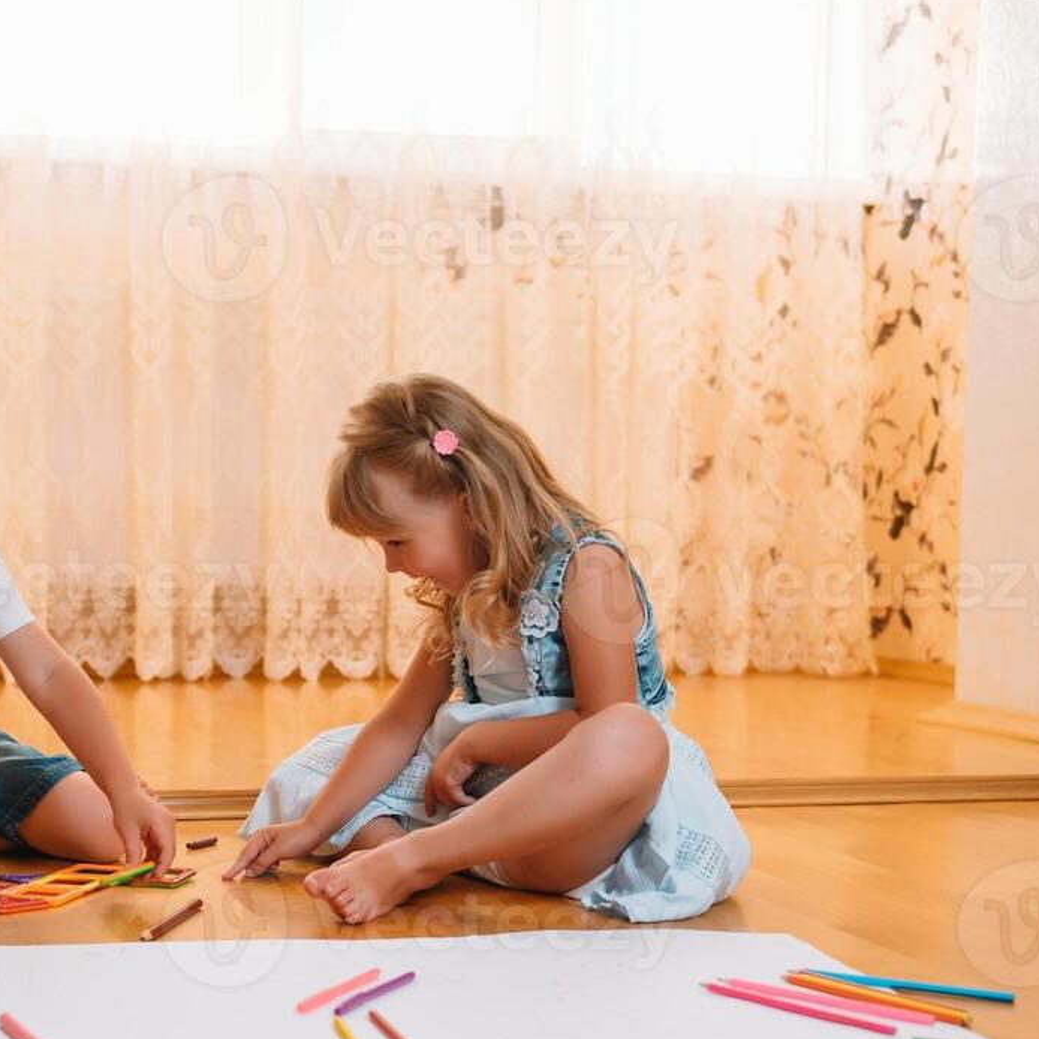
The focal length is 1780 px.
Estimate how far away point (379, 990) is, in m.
1.20
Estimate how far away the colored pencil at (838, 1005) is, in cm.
117.7
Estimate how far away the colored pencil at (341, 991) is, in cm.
118.8
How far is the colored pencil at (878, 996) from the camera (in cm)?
119.4
